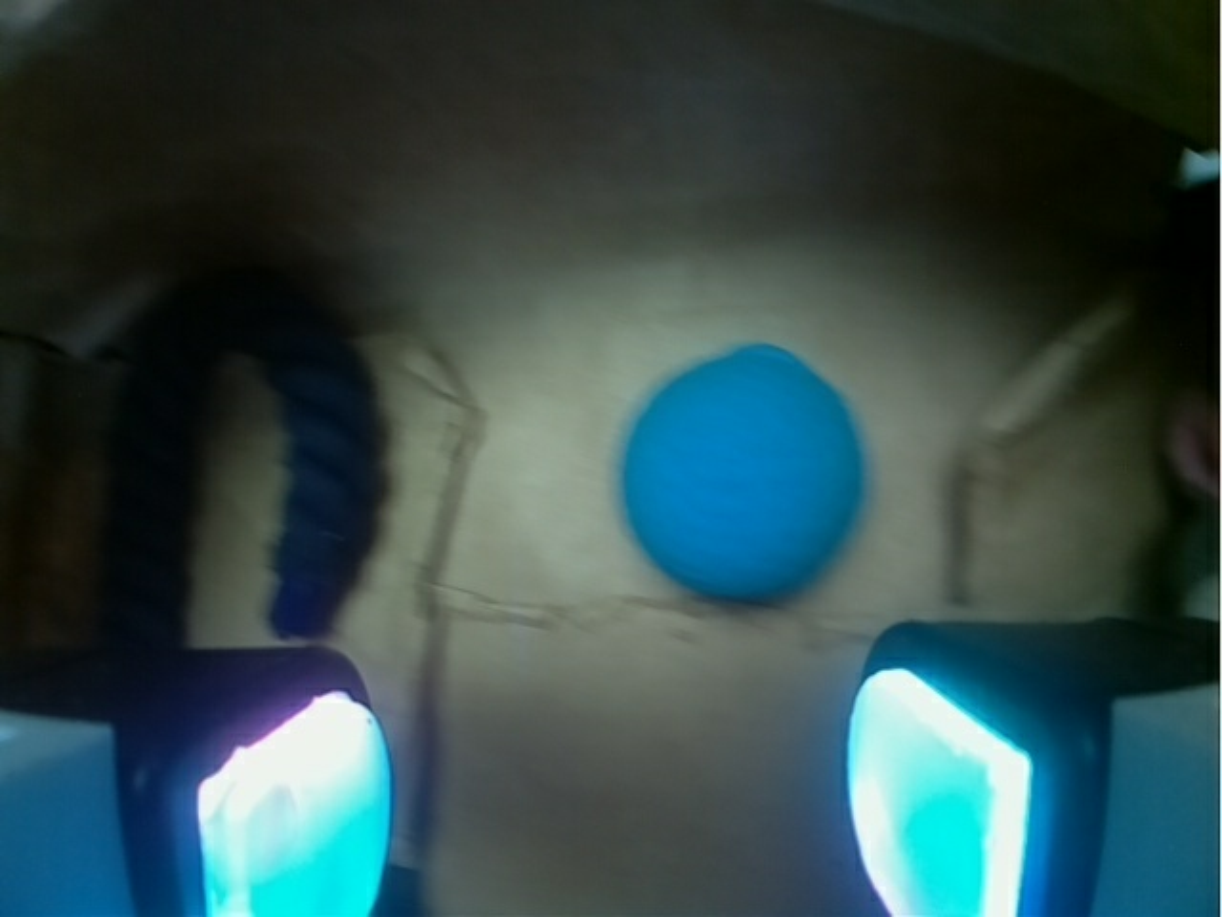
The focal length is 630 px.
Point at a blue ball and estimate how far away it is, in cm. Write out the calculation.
Position in the image: (745, 463)
Edges: (657, 564), (831, 389)
Apparent size = sqrt((831 - 657)^2 + (564 - 389)^2) = 247 px
True size ≈ 3.8 cm
Distance from the camera = focal length * true size / apparent size = 630 * 3.8 / 247 = 9.7 cm
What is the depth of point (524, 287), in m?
0.132
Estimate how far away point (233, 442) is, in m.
0.143
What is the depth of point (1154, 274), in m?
0.102
